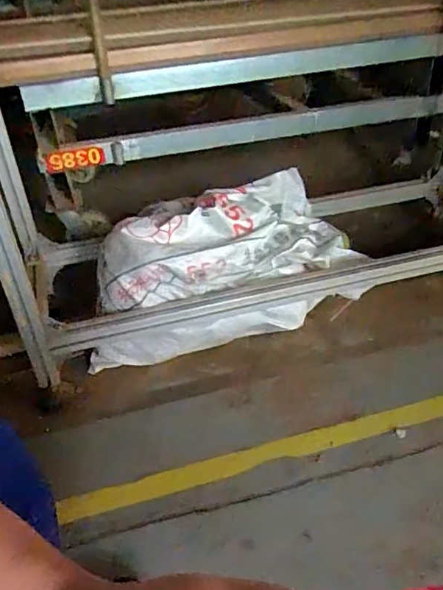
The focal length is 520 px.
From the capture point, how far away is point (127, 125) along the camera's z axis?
5.484 ft

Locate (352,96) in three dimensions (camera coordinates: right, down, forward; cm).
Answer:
(30.5, -45.9, 126.3)

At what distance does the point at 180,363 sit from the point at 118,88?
0.600 m

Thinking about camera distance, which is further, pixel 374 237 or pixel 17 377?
pixel 374 237

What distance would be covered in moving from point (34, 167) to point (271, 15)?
25.55 inches

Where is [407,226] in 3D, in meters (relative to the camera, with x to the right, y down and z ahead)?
(0.474, -0.172, 1.361)

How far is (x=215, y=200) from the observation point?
0.986m

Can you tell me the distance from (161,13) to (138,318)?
0.618 meters

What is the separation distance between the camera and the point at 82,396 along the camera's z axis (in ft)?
3.347

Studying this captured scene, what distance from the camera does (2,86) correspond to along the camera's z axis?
1150 mm

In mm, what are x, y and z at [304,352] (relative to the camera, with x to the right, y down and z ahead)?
(171, 120, 1079)

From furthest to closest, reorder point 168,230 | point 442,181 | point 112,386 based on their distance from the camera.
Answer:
point 442,181, point 112,386, point 168,230

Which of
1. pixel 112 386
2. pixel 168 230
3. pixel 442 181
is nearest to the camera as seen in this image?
pixel 168 230

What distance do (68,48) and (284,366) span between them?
2.608 feet

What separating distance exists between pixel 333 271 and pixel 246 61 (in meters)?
0.469

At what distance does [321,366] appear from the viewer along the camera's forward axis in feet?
3.462

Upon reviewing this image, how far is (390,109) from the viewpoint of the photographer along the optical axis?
49.99 inches

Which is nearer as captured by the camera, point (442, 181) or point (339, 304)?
point (339, 304)

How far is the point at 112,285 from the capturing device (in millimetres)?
983

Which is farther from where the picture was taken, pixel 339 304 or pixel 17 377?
pixel 339 304

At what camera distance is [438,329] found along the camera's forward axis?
46.75 inches

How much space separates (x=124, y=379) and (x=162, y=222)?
33.4 centimetres

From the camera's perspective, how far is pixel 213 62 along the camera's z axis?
109.6cm
